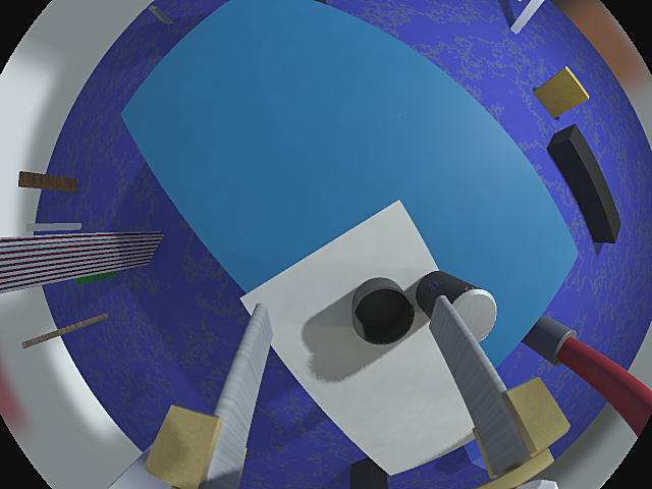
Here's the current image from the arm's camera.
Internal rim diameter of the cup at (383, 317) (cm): 7 cm
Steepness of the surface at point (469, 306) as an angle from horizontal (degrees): 0 degrees
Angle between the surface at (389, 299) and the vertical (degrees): 90 degrees
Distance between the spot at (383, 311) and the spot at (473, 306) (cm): 15 cm
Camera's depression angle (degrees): 83 degrees
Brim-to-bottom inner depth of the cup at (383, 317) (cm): 5 cm
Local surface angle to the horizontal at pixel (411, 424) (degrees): 0 degrees
